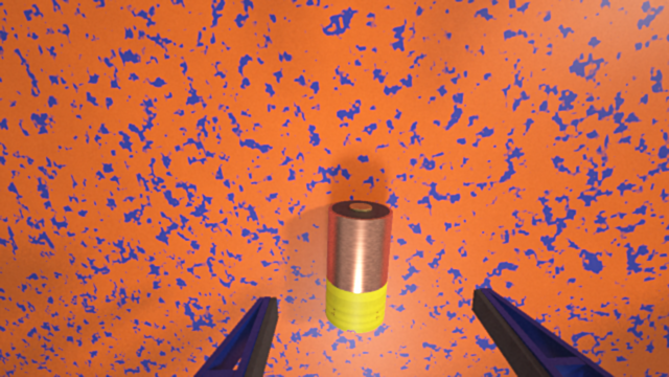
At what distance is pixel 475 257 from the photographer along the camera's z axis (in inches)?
6.54

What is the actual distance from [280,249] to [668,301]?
0.743 feet

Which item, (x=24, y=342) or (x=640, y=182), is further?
(x=24, y=342)

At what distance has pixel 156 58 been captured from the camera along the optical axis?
15.2 centimetres

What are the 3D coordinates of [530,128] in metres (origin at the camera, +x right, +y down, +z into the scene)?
(0.101, -0.031, 0.148)

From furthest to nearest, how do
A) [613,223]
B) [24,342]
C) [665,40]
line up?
[24,342]
[613,223]
[665,40]

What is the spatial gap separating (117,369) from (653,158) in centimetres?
35.4

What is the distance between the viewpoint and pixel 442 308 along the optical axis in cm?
17.5

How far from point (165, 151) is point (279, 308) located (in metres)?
0.117

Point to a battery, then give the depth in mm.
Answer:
[358,264], 136 mm

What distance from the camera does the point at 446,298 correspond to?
0.174 meters

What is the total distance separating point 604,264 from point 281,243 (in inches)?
7.29

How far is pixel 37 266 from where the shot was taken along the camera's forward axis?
0.188 meters

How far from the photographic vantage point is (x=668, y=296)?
164 mm

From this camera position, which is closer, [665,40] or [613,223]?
[665,40]

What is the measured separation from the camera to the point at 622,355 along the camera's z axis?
0.573 ft

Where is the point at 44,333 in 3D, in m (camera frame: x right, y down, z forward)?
(-0.203, 0.101, 0.200)

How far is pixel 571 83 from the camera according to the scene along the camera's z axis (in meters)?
0.142
